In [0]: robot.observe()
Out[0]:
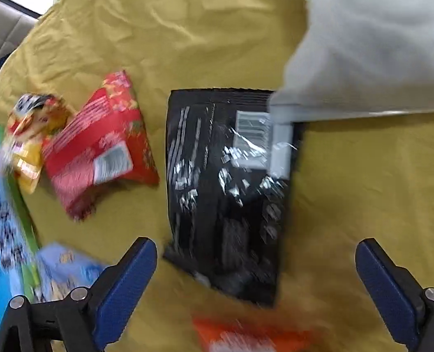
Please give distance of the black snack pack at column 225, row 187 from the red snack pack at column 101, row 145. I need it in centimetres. 9.4 cm
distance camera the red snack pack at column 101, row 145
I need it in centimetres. 16.8 cm
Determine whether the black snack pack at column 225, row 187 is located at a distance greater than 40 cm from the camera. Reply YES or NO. NO
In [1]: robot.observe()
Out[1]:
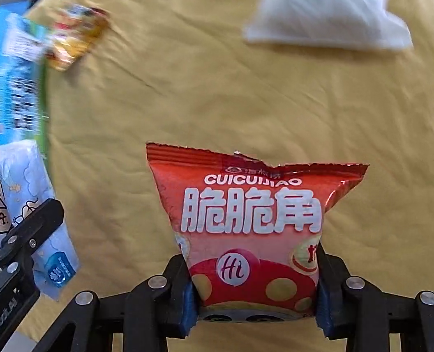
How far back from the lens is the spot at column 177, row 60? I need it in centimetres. 18.9 cm
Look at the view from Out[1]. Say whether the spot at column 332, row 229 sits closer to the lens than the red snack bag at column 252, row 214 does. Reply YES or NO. NO
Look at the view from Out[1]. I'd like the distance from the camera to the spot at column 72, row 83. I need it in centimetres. 23.5 cm
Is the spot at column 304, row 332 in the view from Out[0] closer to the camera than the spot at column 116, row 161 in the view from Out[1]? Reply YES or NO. YES
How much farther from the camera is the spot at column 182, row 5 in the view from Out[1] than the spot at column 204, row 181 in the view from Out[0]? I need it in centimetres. 3.0 cm
